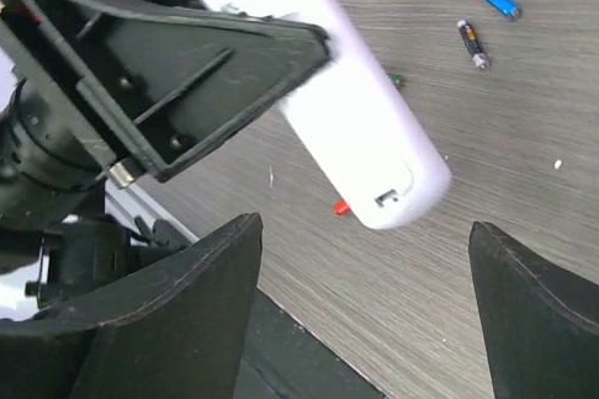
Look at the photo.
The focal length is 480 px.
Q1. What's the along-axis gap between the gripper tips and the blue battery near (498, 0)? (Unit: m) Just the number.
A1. 0.220

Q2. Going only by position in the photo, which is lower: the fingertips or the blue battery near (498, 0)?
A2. The fingertips

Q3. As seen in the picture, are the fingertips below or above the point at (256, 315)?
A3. Above

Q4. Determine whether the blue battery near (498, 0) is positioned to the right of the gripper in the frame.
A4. Yes

